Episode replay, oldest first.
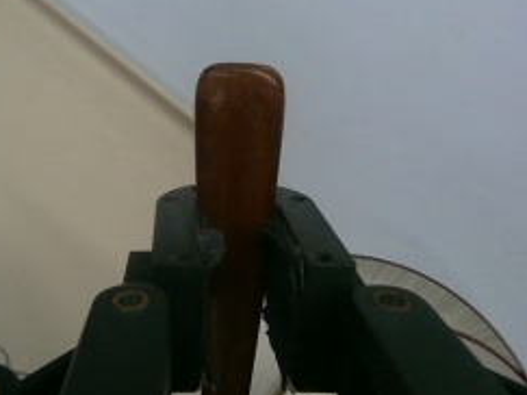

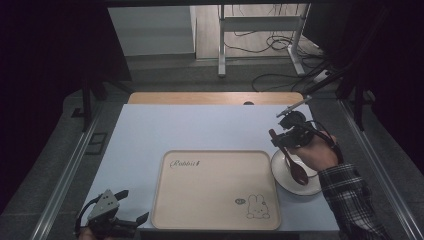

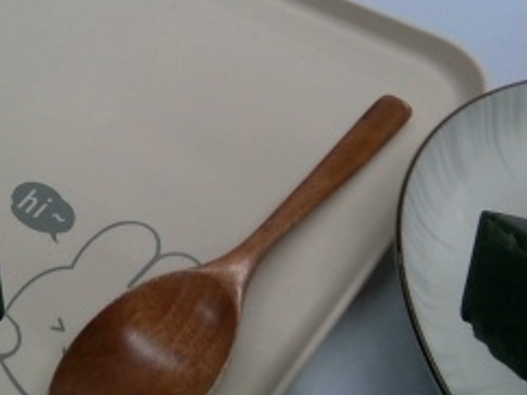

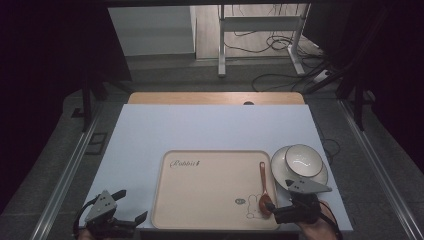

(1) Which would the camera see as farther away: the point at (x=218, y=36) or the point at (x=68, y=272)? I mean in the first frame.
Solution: I'd go with the point at (x=218, y=36).
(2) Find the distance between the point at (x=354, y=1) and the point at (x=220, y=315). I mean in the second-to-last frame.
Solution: Straight line: 7.2 inches.
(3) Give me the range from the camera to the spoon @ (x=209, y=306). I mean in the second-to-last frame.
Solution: 5.9 inches, roughly.
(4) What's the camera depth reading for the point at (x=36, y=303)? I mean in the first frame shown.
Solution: About 9.3 inches.
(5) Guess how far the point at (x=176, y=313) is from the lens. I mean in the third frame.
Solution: Roughly 5.8 inches.
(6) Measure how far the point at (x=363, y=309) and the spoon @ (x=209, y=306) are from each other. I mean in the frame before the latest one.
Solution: 2.2 inches
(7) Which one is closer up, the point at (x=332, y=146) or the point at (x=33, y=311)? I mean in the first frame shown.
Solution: The closer one is the point at (x=33, y=311).
